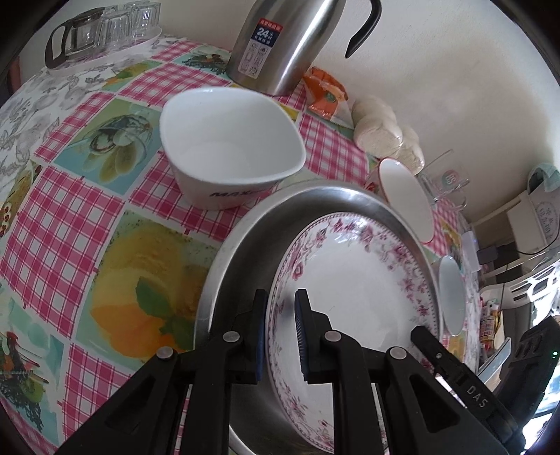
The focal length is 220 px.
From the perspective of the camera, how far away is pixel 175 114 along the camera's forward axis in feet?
0.435

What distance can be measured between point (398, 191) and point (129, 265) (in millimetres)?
311

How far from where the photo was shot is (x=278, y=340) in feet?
0.368

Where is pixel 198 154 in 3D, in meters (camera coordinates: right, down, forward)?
(-0.078, -0.083, 0.186)

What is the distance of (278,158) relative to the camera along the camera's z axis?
0.565ft

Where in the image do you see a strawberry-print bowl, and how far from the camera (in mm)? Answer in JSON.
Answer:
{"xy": [403, 196], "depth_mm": 254}

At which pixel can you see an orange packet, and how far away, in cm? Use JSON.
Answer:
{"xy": [326, 91], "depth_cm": 27.0}

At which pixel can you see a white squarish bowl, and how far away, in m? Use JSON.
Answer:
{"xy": [231, 147], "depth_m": 0.204}

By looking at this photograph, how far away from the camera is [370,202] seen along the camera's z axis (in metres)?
0.172

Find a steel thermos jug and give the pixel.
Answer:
(280, 42)

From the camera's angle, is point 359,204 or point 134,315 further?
point 359,204

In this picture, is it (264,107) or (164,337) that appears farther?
(264,107)

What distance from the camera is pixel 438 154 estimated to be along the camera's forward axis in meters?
0.424

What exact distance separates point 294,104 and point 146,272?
12.31 inches

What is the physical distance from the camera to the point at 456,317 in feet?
0.721

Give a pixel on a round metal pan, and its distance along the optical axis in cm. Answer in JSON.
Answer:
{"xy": [315, 196], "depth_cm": 14.9}

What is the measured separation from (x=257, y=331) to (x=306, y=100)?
365 millimetres

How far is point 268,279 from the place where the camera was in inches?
4.70

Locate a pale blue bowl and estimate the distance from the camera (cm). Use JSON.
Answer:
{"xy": [452, 294], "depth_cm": 24.2}

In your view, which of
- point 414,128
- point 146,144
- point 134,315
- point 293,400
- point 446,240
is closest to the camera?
point 293,400

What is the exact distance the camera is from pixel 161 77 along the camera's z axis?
0.203 metres

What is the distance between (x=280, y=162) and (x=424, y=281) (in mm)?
176

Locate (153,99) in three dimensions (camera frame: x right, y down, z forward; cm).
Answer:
(-15.3, -17.1, 18.6)
